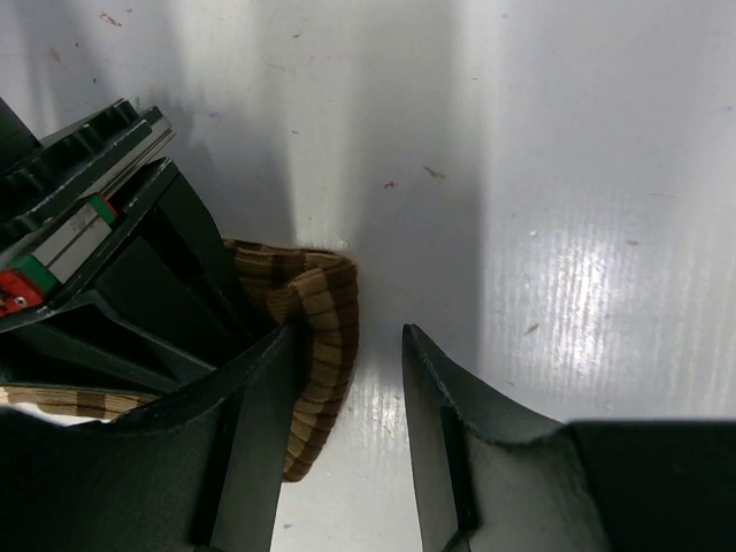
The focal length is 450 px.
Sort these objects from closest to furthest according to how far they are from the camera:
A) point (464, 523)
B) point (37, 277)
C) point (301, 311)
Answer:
point (464, 523)
point (37, 277)
point (301, 311)

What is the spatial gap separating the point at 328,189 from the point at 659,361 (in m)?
0.117

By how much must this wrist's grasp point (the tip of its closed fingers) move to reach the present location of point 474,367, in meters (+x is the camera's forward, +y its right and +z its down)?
(0.001, 0.042, 0.012)

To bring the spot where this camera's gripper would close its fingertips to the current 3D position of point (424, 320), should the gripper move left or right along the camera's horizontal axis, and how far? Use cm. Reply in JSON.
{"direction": "right", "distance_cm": 2.5}

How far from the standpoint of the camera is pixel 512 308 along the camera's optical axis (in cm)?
14.4

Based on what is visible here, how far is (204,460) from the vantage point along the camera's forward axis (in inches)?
2.60

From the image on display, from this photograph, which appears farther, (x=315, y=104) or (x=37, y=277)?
(x=315, y=104)

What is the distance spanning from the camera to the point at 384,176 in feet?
0.475

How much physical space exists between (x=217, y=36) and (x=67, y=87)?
64 mm

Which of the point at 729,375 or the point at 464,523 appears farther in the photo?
the point at 729,375

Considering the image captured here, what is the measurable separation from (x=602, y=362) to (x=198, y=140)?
0.503ft

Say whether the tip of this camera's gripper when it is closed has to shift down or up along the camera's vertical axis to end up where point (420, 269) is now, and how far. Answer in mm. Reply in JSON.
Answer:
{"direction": "up", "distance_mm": 21}

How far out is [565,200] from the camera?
13.4 centimetres

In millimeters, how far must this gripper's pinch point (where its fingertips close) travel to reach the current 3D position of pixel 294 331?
19

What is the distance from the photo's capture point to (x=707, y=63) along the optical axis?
0.119 m

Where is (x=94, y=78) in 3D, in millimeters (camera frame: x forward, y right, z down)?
(161, -98, -72)

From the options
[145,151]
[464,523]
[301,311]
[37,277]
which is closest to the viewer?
[464,523]

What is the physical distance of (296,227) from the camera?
15.5 cm

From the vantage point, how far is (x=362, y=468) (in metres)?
0.168

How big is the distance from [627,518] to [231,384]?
0.251 ft

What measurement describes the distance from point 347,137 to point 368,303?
0.055 metres

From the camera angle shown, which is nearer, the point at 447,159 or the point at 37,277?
the point at 37,277

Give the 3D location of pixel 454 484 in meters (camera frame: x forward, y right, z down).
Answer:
(0.060, 0.012, 0.028)

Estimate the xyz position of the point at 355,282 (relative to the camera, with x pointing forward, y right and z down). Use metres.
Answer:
(0.152, -0.004, 0.001)

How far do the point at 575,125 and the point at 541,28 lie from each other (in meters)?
0.029

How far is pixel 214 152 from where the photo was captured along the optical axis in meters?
0.156

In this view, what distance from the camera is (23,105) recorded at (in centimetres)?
17.0
